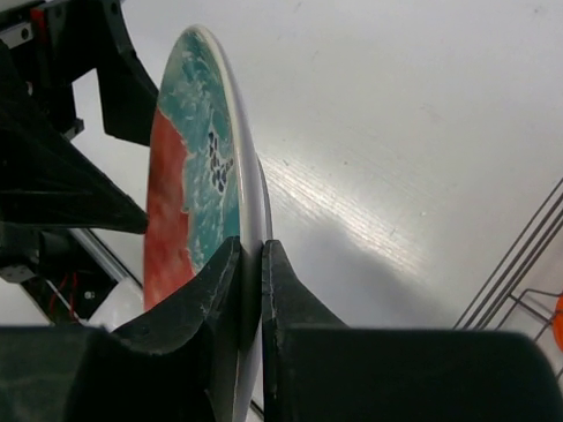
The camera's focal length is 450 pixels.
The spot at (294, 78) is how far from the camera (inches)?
Roughly 23.7 in
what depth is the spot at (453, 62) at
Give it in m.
Roughly 0.536 m
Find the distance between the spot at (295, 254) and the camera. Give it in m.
Roughly 0.542 m
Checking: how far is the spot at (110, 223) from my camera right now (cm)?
Roughly 25.8 cm
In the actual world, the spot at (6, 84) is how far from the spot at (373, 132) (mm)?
Roughly 415 mm
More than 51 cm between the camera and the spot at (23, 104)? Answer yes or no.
No
